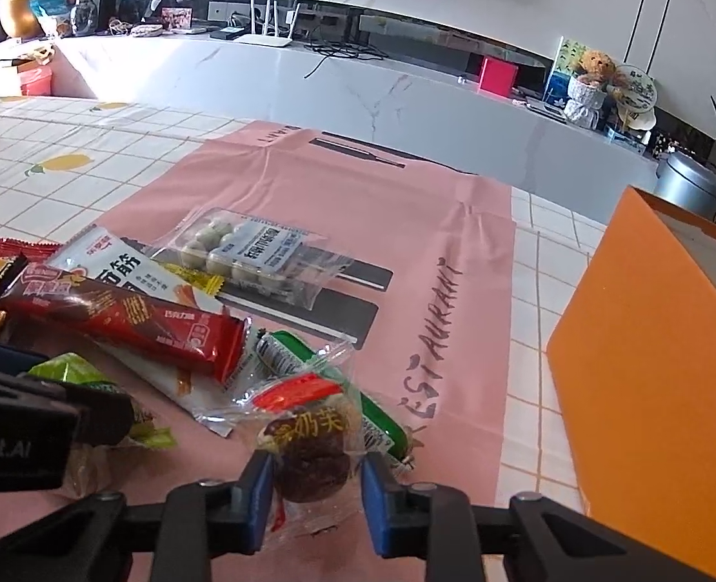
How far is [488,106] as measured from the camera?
1.49m

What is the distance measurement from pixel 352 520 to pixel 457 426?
76 mm

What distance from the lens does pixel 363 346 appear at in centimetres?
25.3

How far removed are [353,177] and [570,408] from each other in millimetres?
272

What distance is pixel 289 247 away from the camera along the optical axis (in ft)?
0.94

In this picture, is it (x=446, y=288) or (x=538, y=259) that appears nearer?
(x=446, y=288)

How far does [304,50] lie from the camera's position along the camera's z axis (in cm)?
154.9

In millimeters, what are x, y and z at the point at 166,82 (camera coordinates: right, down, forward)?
(-723, -840, 1671)

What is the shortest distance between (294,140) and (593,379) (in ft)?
1.21

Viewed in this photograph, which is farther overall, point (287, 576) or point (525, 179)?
point (525, 179)

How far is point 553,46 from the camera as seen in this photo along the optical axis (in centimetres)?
151.5

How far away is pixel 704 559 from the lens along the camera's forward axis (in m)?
0.11

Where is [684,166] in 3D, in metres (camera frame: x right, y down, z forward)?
(1.031, -0.424, 1.238)

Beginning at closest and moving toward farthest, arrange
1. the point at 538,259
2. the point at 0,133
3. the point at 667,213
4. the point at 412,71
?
1. the point at 667,213
2. the point at 538,259
3. the point at 0,133
4. the point at 412,71

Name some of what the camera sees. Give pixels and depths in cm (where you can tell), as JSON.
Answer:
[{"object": "orange box", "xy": [675, 380], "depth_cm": 15.6}, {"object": "clear-wrapped brown sweet", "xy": [311, 464]}]

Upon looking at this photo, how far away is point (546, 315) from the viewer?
314 millimetres

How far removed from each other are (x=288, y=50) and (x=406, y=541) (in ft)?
5.62

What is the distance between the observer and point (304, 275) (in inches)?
10.76
